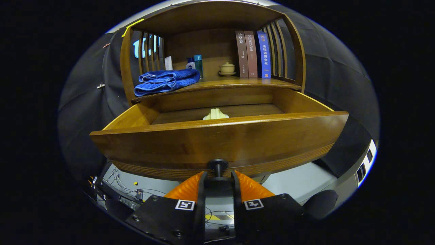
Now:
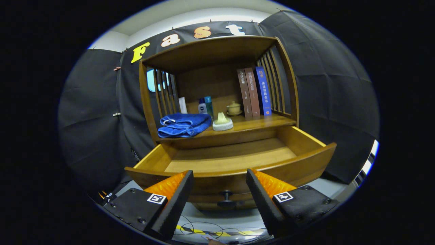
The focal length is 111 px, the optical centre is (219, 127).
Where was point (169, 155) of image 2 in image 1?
[147, 118]
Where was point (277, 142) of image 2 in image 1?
[274, 109]
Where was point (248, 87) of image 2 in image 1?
[246, 48]
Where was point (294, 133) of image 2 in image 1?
[297, 98]
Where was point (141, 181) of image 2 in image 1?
[104, 149]
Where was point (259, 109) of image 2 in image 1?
[257, 70]
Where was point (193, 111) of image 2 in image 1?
[180, 69]
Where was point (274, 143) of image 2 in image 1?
[271, 108]
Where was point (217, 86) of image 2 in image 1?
[210, 47]
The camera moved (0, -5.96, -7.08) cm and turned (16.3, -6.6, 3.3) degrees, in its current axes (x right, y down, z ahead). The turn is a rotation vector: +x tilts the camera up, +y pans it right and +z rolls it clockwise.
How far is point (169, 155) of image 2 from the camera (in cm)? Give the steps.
Same point in image 1: (147, 118)
Lens distortion: too large to triangulate
Estimated depth ~ 42.3 cm
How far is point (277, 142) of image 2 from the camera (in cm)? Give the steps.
Same point in image 1: (274, 109)
Lens distortion: too large to triangulate
Estimated depth ~ 42.5 cm
